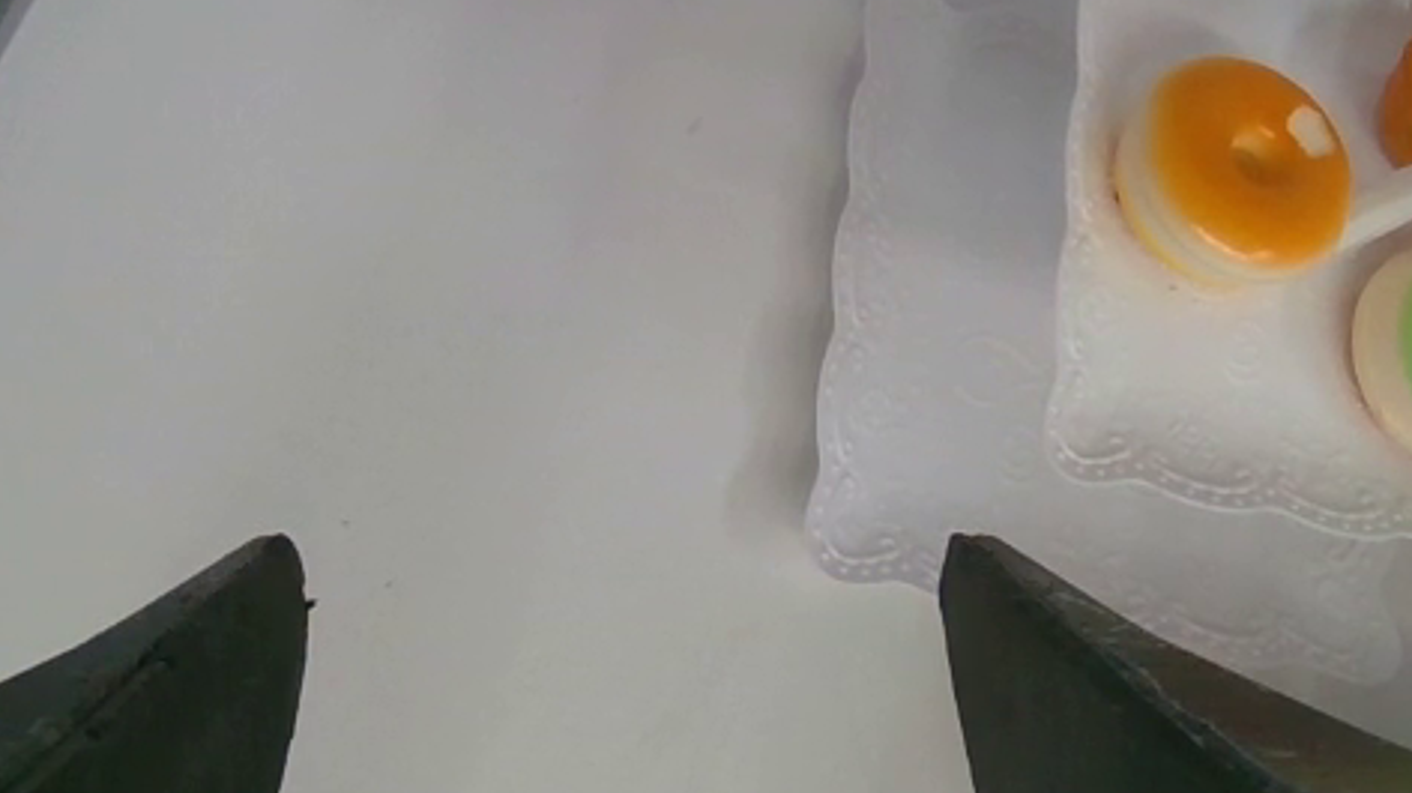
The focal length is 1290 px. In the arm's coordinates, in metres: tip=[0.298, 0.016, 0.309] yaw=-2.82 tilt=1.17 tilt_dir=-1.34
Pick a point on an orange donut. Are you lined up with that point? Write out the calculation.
Orange donut: at (1234, 175)
Where the gripper would land if lowered straight down: (439, 702)
Gap right in the image ≈ 0.203 m
Gap up in the image ≈ 0.137 m
Image right, in the arm's axes = (cos(yaw), sin(yaw)) = (cos(-2.82), sin(-2.82)) = (-0.949, -0.316)
Image up, in the arm's axes = (-sin(yaw), cos(yaw)) = (0.316, -0.949)
Move = gap right × image right + gap up × image up = 0.203 × (-0.949, -0.316) + 0.137 × (0.316, -0.949) = (-0.149, -0.194) m
Target = tip + move = (0.298, 0.016) + (-0.149, -0.194) = (0.149, -0.178) m
Distance to move = √((-0.149)² + (-0.194)²) = 0.245 m
Lined up (within 0.02 m)? 0.245 ≥ 0.02, so no
